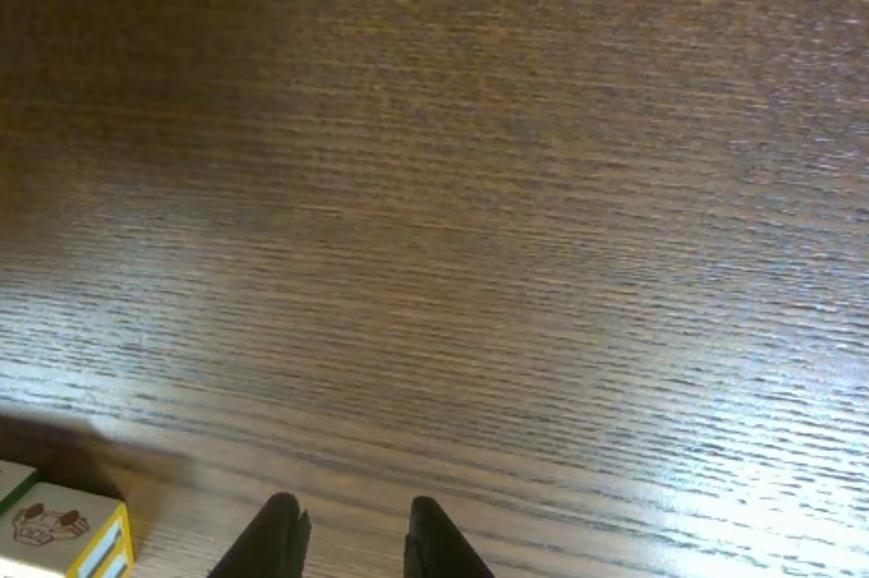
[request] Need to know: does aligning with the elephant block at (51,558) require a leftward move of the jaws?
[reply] Yep
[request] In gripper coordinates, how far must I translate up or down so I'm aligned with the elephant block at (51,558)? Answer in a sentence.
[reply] For the arm to point straight at the elephant block at (51,558), its up/down shift in the tool frame is 2.5 in down.
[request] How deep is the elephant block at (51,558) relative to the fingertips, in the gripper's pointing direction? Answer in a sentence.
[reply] The gripper's remaining advance to be level with the elephant block at (51,558) is 2.0 in.
